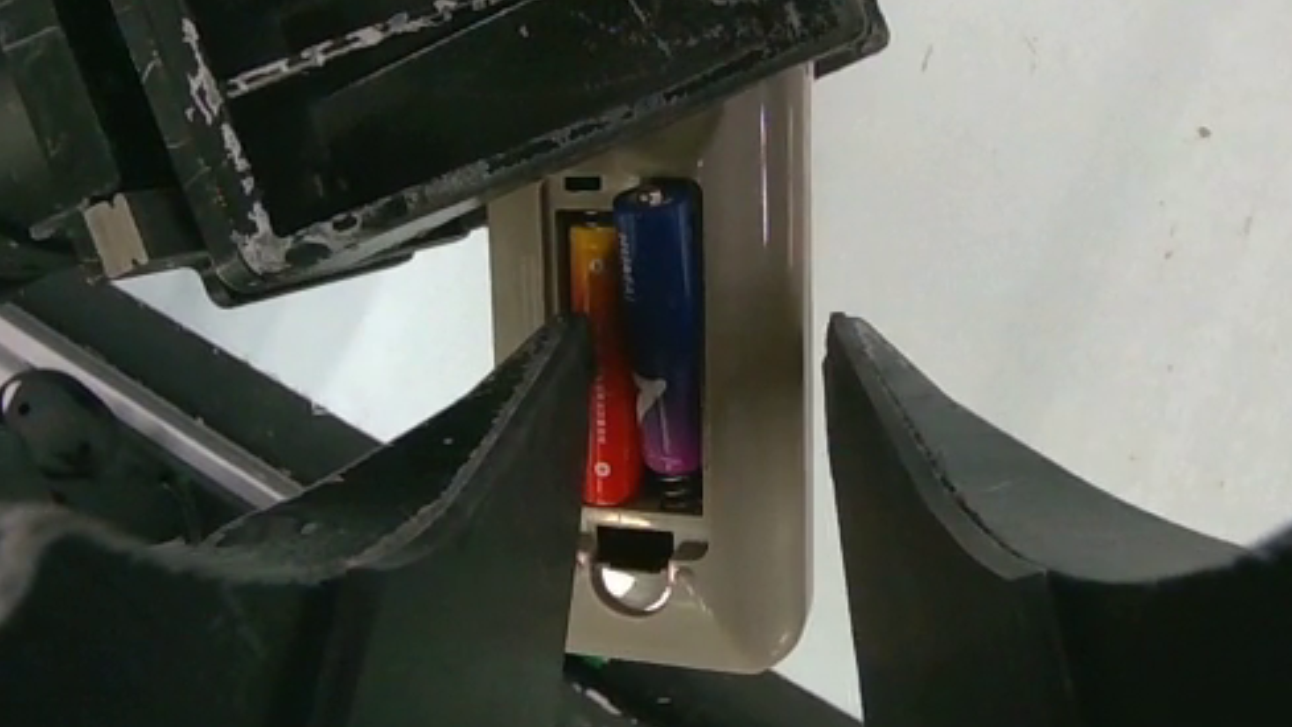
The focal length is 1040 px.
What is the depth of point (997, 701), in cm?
6.2
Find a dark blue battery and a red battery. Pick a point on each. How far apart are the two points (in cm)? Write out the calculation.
Dark blue battery: at (659, 215), depth ≈ 14.7 cm
Red battery: at (593, 263), depth ≈ 15.5 cm
Difference across the image ≈ 1.2 cm
Depth difference = 15.5 - 14.7 = 0.8 cm
Straight-line distance = √(difference across the image² + depth difference²) = √(1.2² + 0.8²) = 1.4 cm
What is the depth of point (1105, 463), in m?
0.368
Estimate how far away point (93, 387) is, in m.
0.464
